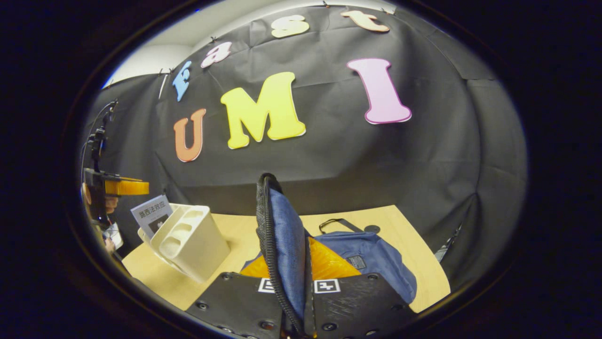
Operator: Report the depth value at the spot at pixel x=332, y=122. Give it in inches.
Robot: I'd say 19.9in.
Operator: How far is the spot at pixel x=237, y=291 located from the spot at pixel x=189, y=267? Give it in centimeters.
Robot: Straight line: 35.8cm.
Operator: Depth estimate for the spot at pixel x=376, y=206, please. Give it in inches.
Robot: About 22.9in from the camera.
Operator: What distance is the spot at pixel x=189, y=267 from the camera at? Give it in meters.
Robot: Looks like 0.252m.
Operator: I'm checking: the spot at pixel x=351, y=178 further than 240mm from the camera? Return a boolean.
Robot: True
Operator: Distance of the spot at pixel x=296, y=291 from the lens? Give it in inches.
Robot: That's 2.4in.
